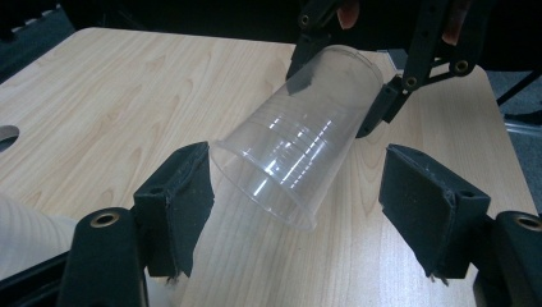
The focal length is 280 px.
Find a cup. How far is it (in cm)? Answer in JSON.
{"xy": [279, 156], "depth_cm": 12.4}
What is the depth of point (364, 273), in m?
0.19
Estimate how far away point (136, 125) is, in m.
0.30
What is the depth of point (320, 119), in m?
0.14
